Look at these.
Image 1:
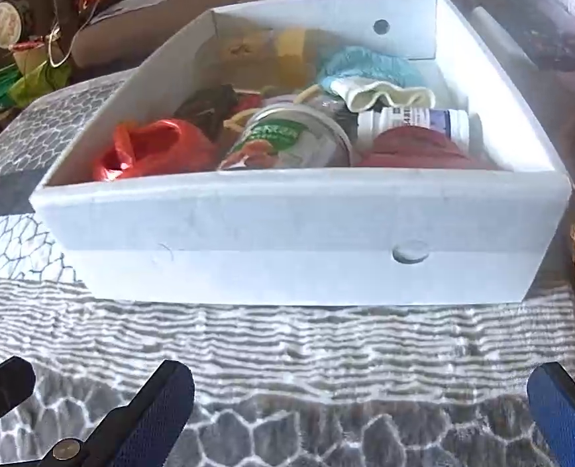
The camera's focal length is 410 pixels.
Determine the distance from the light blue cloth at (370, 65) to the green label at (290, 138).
24.8 cm
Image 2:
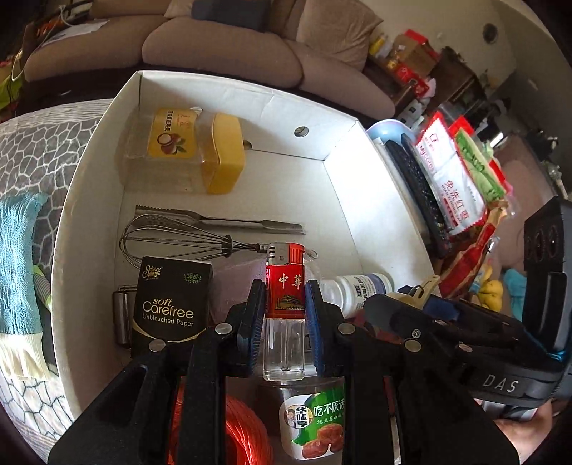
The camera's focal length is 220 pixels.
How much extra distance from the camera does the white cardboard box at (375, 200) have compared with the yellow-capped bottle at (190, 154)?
8.8 cm
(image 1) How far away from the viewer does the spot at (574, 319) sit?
20.9 cm
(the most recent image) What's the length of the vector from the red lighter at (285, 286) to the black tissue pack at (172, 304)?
7.1 cm
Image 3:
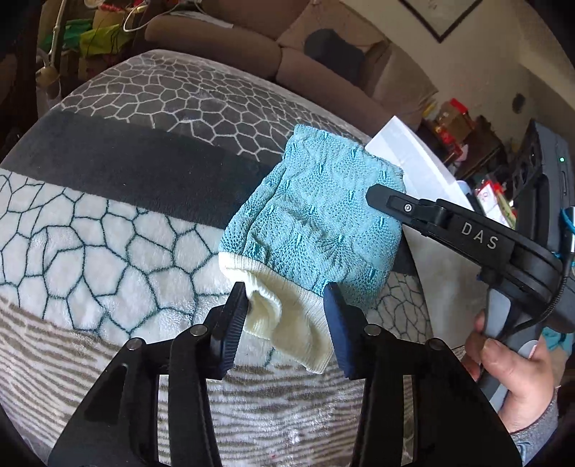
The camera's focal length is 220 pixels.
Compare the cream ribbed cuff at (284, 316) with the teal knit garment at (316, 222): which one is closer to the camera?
the cream ribbed cuff
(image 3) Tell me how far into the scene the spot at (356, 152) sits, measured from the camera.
18.1 cm
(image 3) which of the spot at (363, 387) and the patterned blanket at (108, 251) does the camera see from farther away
the spot at (363, 387)
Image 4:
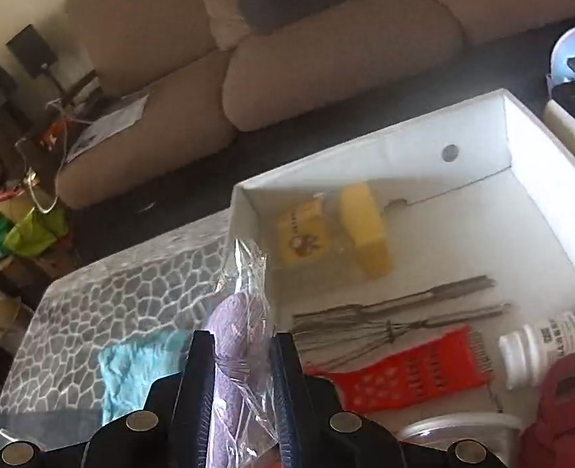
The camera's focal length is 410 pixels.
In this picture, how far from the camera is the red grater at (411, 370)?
29.8 cm
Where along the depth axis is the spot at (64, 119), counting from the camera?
121.9 cm
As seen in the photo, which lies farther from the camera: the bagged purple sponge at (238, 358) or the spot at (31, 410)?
the spot at (31, 410)
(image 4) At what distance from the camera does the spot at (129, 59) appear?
138.3 cm
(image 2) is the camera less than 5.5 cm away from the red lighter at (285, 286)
no
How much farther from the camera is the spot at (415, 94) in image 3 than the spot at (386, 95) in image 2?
18.2 cm
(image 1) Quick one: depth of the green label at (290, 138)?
25.2 cm
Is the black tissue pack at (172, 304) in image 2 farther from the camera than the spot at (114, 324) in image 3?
yes
